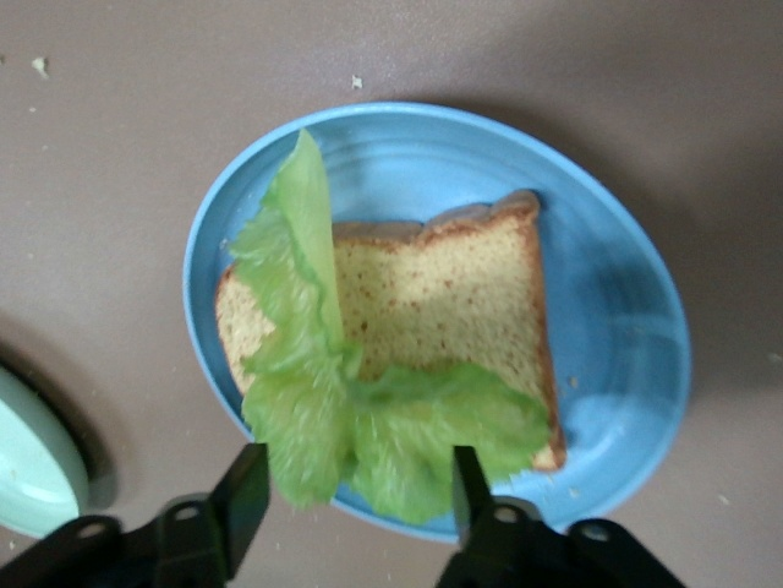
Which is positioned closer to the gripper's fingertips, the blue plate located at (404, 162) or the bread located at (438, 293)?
bread
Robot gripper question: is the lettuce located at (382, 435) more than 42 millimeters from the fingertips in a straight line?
no
